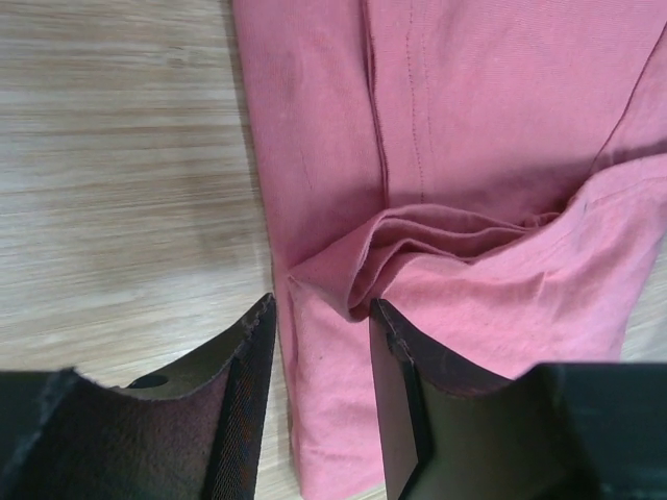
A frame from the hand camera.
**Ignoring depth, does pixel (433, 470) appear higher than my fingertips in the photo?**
no

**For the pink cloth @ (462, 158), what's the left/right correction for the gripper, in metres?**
0.058m right

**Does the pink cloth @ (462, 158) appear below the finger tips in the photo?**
no

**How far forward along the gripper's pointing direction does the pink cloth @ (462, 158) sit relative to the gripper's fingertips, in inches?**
about 2.3in

